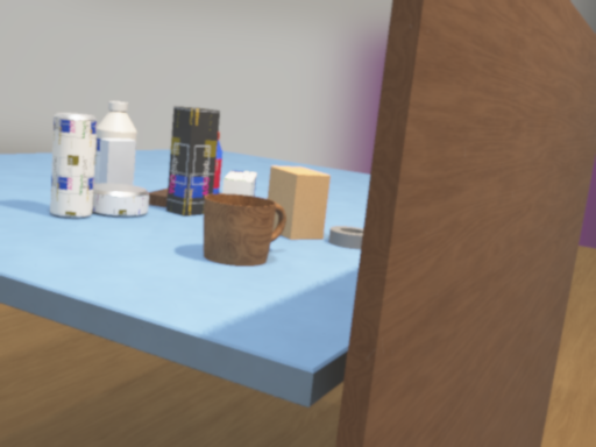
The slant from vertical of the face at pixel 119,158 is 0°.
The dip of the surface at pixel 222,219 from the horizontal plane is 89°.
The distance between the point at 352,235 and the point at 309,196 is 0.078 m.
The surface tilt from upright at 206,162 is 0°.
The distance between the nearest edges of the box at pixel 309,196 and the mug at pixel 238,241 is 0.069 m.
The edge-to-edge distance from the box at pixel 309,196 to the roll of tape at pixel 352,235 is 0.009 m.
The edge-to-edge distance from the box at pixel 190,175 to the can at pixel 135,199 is 0.033 m.
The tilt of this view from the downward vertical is 79°.
